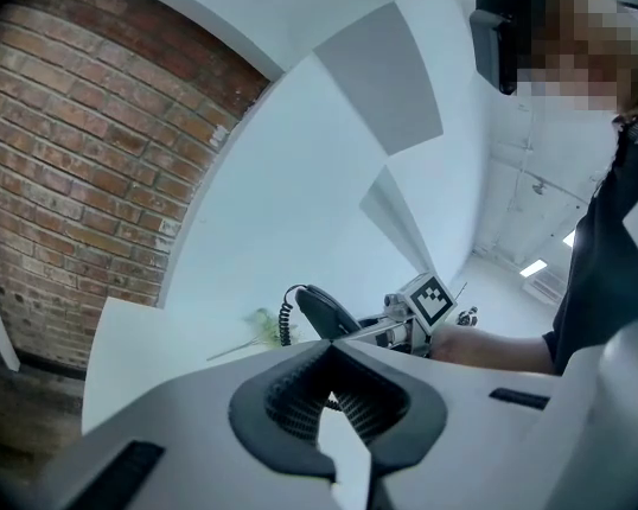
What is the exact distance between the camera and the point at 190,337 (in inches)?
14.64

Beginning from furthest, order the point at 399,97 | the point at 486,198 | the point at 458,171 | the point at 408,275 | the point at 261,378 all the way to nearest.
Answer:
the point at 486,198
the point at 408,275
the point at 458,171
the point at 399,97
the point at 261,378

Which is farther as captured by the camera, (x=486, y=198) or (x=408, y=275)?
(x=486, y=198)

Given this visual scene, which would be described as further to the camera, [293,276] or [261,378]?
[293,276]

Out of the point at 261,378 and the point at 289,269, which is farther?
the point at 289,269

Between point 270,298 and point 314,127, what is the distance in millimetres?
509

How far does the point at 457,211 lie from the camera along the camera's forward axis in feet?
4.827

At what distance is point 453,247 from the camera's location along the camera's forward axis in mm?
2079

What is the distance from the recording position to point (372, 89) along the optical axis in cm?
34.6

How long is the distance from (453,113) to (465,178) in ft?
2.508

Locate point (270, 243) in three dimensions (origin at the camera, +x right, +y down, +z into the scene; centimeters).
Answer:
(-13.0, -3.0, 47.7)

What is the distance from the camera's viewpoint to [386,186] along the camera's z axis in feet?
2.649

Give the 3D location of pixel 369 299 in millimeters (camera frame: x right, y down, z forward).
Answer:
(452, 404, 1550)

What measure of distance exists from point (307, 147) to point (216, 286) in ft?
1.386

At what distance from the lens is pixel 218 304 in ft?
1.535

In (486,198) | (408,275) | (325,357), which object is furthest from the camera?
(486,198)

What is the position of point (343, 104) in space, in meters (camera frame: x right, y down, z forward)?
(0.058, -0.389, 0.380)

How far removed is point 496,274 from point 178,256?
19.342 feet

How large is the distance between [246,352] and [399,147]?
2.564 ft

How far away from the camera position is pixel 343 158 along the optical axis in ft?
1.525

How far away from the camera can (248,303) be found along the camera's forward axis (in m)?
0.528

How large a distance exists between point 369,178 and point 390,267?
3.603 ft

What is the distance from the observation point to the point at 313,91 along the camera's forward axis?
0.329 m
